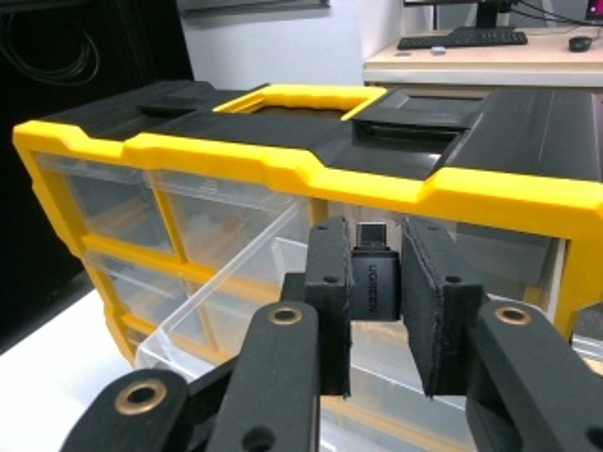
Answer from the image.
How far away does pixel (440, 38) sit from the point where this was shot, in meters?
Answer: 1.457 m
What distance is the keyboard from the camera at, in meters?
Answer: 1.434 m
Which is at a greater distance from the camera, pixel (32, 275) or pixel (496, 373)?
Answer: pixel (32, 275)
Is there a small black adapter in this image?
Answer: yes
Find the yellow-and-black drawer organizer. Give the pixel, then the depth in meters.
Answer: (317, 161), 0.203 m
